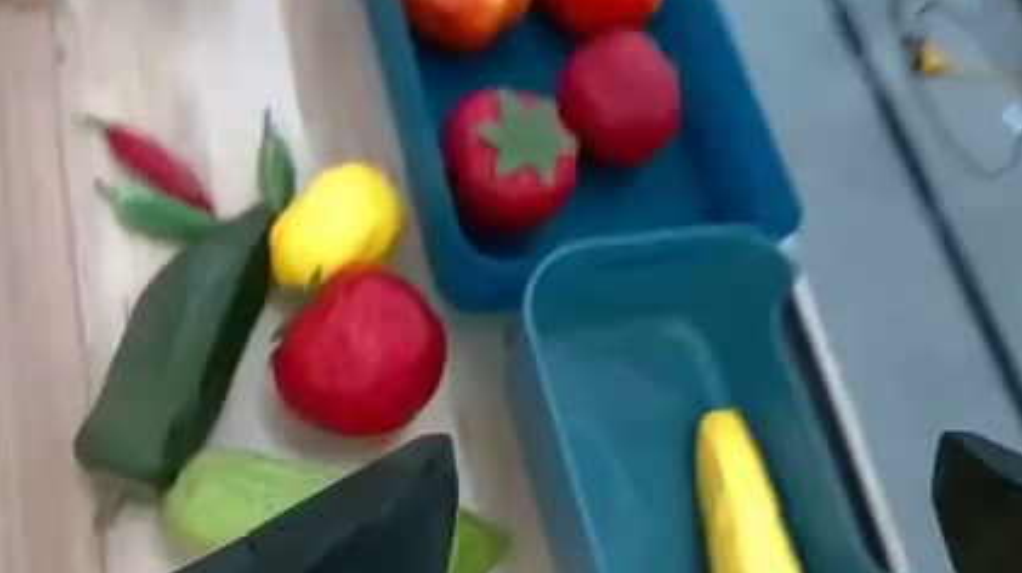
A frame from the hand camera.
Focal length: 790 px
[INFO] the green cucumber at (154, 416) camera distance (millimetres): 284
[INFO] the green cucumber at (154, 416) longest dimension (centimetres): 11.8
